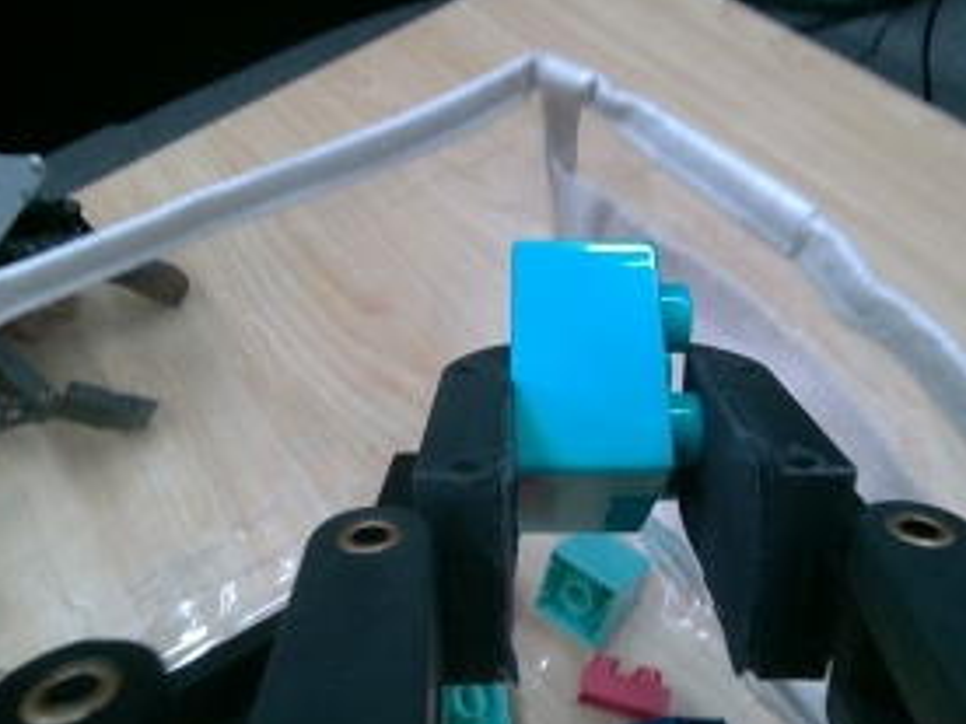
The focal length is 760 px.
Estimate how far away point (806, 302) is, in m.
0.391
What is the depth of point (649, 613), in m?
0.309
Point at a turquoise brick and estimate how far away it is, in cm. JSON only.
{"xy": [593, 571], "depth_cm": 29.0}
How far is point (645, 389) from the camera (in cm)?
9.6
